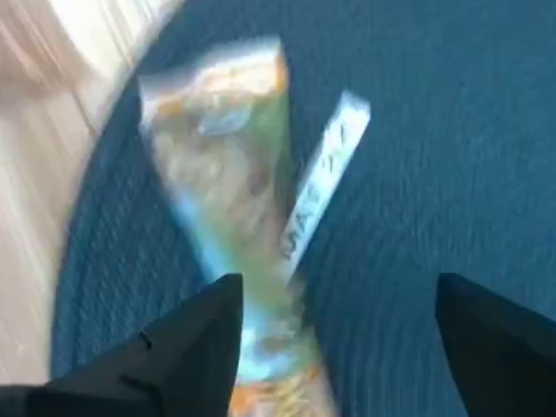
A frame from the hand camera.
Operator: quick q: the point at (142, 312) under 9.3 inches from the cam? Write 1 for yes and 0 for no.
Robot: 1
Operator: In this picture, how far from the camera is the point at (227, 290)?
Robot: I'd say 3.7 inches.
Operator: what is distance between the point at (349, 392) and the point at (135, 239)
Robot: roughly 3.3 inches
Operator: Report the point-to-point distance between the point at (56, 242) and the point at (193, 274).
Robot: They're about 1.8 inches apart.
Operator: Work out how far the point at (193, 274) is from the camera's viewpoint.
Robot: 5.8 inches or so.
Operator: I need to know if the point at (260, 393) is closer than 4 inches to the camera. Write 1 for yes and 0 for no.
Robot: 0
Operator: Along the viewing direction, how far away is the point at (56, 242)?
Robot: 5.9 inches, roughly.
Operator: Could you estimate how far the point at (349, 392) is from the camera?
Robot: It's about 5.9 inches away.
